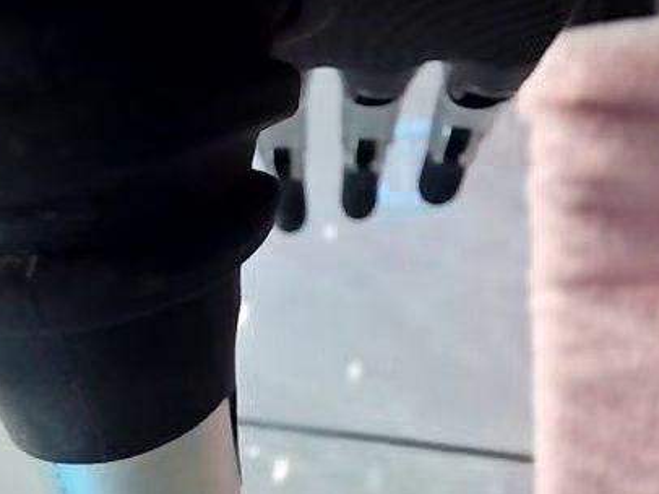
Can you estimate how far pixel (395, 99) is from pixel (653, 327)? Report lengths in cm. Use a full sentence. The real-world distance between pixel (653, 327) and pixel (395, 99) is approximately 16.9 cm.
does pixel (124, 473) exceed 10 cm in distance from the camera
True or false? False
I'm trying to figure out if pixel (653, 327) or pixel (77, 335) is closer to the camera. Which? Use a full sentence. From the camera's viewpoint, the closer of pixel (653, 327) and pixel (77, 335) is pixel (77, 335).
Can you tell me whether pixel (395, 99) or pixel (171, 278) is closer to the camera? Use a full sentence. Between pixel (171, 278) and pixel (395, 99), the nearer to the camera turns out to be pixel (171, 278).
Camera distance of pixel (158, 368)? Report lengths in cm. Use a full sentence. The distance between the lens and pixel (158, 368) is 7.3 cm.
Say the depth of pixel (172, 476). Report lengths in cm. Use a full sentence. Pixel (172, 476) has a depth from the camera of 8.7 cm.
